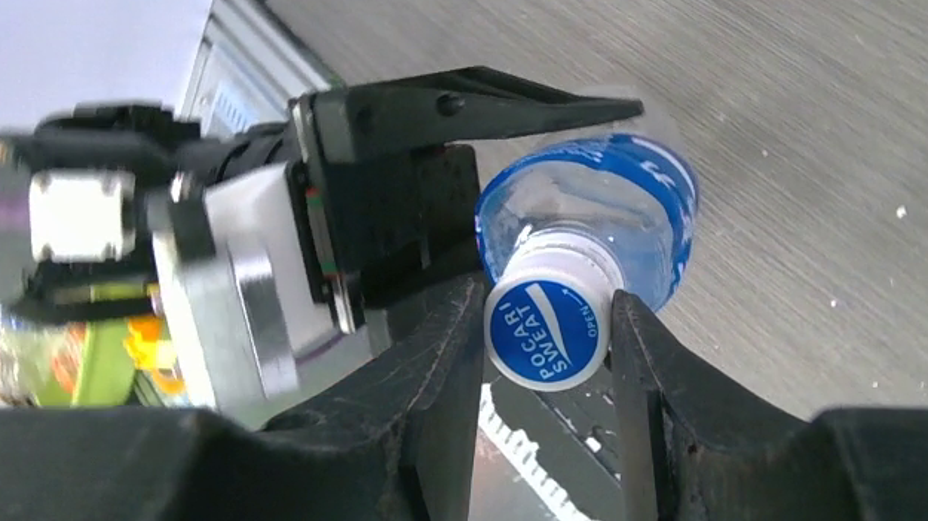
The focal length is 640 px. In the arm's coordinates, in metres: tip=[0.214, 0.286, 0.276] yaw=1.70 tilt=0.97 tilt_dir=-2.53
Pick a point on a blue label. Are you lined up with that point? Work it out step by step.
Blue label: pixel (545, 330)
Spot straight below the gripper: (547, 301)
Gap right in the picture ≈ 0.006 m
Gap up in the picture ≈ -0.004 m
Picture right, in the arm's axes = (cos(yaw), sin(yaw)) = (cos(1.70), sin(1.70)) = (-0.129, 0.992)
Picture up, in the arm's axes = (-sin(yaw), cos(yaw)) = (-0.992, -0.129)
Move = gap right × picture right + gap up × picture up = 0.006 × (-0.129, 0.992) + (-0.004) × (-0.992, -0.129) = (0.003, 0.006) m
New position = tip + move = (0.214, 0.286) + (0.003, 0.006) = (0.217, 0.292) m
Length of the move = √(0.003² + 0.006²) = 0.007 m
Lined up (within 0.02 m)? 0.007 < 0.02, so yes
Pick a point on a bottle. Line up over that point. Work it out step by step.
Bottle: pixel (590, 205)
Spot straight below the gripper: (547, 301)
Gap right in the picture ≈ -0.010 m (measured in the arm's xy plane; from this camera angle, the point appears right of the landing spot)
Gap up in the picture ≈ 0.022 m
Picture right, in the arm's axes = (cos(yaw), sin(yaw)) = (cos(1.70), sin(1.70)) = (-0.129, 0.992)
Picture up, in the arm's axes = (-sin(yaw), cos(yaw)) = (-0.992, -0.129)
Move = gap right × picture right + gap up × picture up = -0.010 × (-0.129, 0.992) + 0.022 × (-0.992, -0.129) = (-0.021, -0.013) m
New position = tip + move = (0.214, 0.286) + (-0.021, -0.013) = (0.193, 0.273) m
Length of the move = √((-0.021)² + (-0.013)²) = 0.025 m
Lined up to begin with (within 0.02 m)? 0.025 ≥ 0.02, so no
